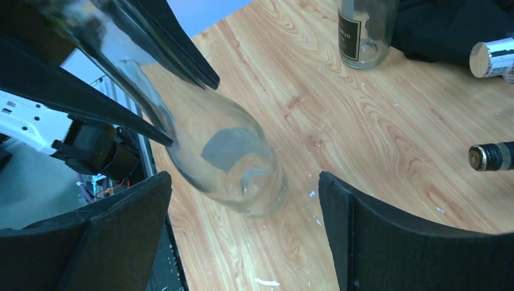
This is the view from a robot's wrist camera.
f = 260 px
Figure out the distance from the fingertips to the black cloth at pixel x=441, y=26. The gap is 395mm.
